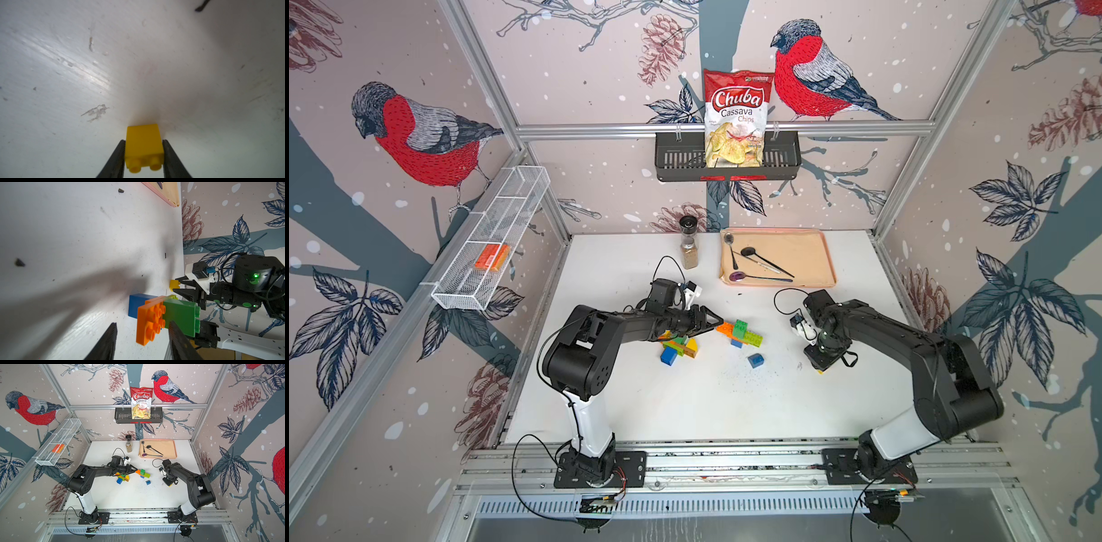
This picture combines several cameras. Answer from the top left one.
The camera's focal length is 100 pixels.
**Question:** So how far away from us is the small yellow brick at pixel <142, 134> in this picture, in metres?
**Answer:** 0.094

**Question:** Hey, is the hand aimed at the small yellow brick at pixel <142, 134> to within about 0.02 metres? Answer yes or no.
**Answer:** Yes.

